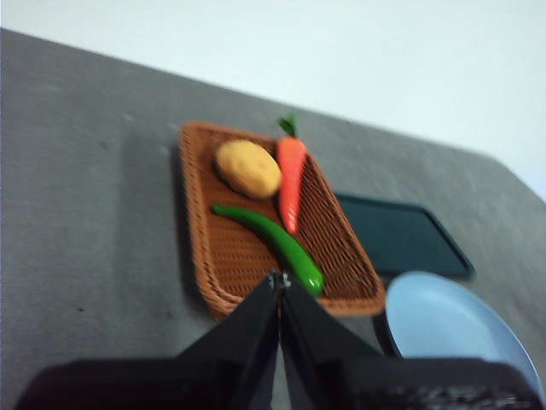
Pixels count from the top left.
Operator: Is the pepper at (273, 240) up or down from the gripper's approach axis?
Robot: In the end effector's frame, the vertical direction toward the pepper at (273, 240) is down.
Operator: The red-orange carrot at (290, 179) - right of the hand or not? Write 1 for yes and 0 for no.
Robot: 1
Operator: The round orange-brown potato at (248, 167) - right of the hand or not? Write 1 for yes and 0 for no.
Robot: 0
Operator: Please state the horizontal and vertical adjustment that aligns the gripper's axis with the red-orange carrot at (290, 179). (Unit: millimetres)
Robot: In gripper coordinates, pointing the fingers straight at the red-orange carrot at (290, 179) calls for a shift of 13 mm to the right and 72 mm down.
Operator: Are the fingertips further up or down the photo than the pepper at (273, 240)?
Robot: In the photo, the fingertips appear further down.
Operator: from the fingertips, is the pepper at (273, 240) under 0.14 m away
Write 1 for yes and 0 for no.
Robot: 0
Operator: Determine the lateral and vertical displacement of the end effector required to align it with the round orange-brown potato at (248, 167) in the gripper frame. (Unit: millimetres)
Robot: You'd move 38 mm to the left and 50 mm down.
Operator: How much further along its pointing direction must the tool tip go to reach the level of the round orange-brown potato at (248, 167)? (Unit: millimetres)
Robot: Close to 348 mm.
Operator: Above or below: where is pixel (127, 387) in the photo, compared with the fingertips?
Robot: In the photo, pixel (127, 387) is below the fingertips.
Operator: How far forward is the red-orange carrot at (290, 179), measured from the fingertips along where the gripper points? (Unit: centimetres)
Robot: I'd say 37 cm.
